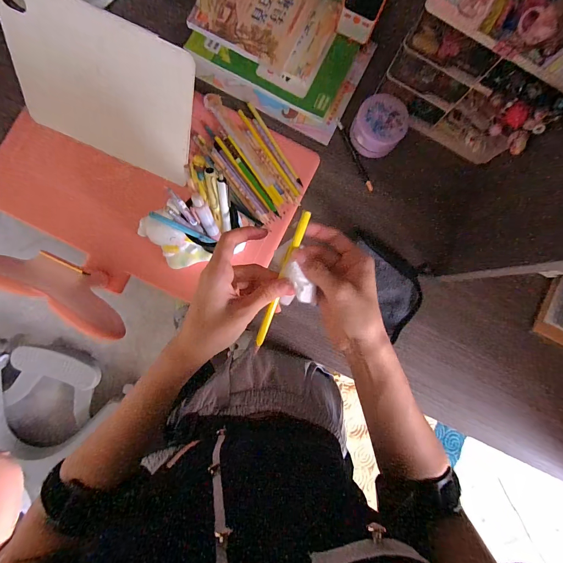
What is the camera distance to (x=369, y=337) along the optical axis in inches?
10.43

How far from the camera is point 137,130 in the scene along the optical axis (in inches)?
17.88

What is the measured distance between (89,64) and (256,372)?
0.473m

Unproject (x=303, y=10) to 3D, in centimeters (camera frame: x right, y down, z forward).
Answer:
(3.6, -44.3, 50.1)

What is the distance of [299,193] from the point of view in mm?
514

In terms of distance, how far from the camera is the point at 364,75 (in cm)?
53.6

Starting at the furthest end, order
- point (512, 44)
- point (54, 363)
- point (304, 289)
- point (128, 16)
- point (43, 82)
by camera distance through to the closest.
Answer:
point (54, 363), point (128, 16), point (43, 82), point (512, 44), point (304, 289)

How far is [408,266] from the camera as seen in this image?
1.691ft

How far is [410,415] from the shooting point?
0.287 metres

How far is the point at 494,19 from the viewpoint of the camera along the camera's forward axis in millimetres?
361

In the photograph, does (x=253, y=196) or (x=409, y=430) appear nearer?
(x=409, y=430)

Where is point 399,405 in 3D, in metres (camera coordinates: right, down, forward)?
(0.109, 0.115, 0.283)

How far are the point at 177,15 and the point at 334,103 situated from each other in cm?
33.0

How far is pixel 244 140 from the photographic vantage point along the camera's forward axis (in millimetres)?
510

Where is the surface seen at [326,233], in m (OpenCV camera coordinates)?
(0.042, -0.046, 0.289)

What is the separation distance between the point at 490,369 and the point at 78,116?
805 millimetres

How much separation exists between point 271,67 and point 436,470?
1.942ft

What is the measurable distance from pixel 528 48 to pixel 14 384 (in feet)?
5.131

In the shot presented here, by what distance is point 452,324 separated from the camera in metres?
0.528

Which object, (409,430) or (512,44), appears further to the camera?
(512,44)

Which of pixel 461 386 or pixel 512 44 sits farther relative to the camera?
pixel 461 386

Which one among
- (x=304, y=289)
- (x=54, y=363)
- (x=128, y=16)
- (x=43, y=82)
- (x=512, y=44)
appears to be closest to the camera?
(x=304, y=289)

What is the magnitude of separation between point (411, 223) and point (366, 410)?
1.103 feet
